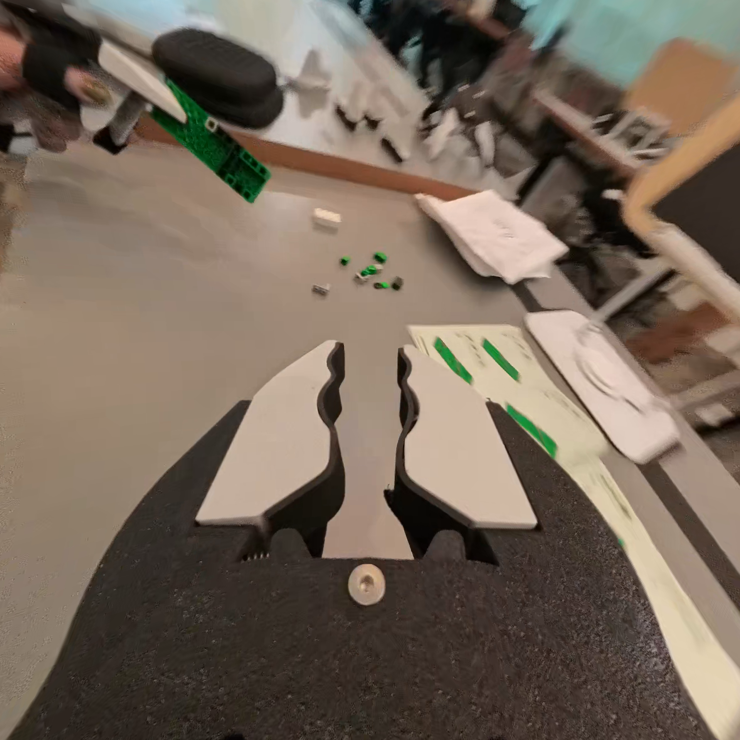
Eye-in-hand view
[INFO] camera-to-point <27, 45> distance: 8 in.
[INFO] distance from point <87, 329> to point <281, 77>: 23 in.
[INFO] point <87, 329> distance from viewpoint: 9 in.
